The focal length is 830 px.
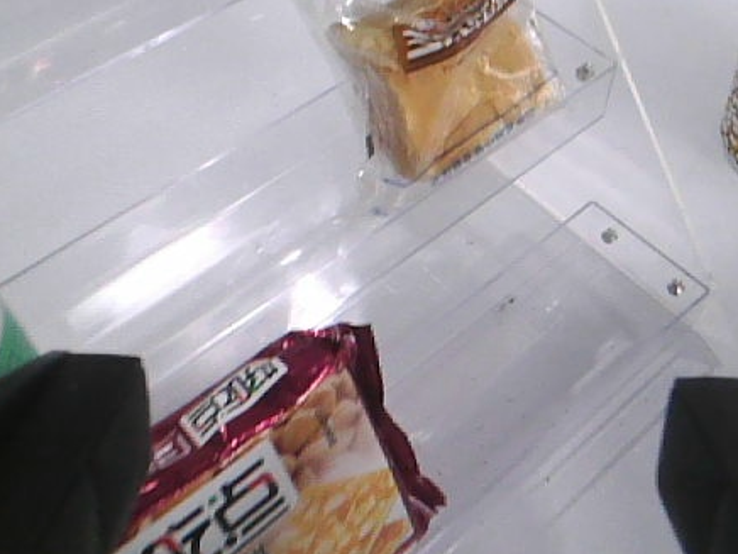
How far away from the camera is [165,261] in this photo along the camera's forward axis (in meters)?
0.479

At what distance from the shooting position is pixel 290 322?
44.8 centimetres

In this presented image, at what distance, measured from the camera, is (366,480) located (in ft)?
1.058

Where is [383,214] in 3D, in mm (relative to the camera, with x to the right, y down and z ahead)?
(6, -26, 340)

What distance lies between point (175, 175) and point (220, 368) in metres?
0.144

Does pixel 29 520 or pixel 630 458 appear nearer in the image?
pixel 29 520

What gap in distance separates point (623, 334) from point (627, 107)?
17.0 centimetres

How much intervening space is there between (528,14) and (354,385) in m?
0.167

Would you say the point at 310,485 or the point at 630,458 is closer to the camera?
the point at 310,485

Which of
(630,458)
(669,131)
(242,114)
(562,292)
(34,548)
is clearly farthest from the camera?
(242,114)

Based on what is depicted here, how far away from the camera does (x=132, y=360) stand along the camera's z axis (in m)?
0.108

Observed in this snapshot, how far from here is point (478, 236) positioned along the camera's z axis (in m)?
0.475

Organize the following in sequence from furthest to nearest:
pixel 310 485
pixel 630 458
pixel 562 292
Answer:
pixel 562 292 → pixel 630 458 → pixel 310 485

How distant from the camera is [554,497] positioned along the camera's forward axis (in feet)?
1.274

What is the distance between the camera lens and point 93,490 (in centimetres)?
9.1

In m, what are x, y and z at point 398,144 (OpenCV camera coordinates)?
(0.012, -0.053, 0.333)

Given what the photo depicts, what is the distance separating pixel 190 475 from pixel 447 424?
16.7cm

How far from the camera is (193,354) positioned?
441mm

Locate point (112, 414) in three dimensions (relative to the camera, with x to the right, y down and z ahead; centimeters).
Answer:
(-2.9, 1.5, 9.6)

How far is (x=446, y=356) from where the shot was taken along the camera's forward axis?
43.3 centimetres

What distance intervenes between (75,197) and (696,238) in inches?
14.48

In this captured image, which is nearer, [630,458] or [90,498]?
[90,498]

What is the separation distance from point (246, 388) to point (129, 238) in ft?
0.742
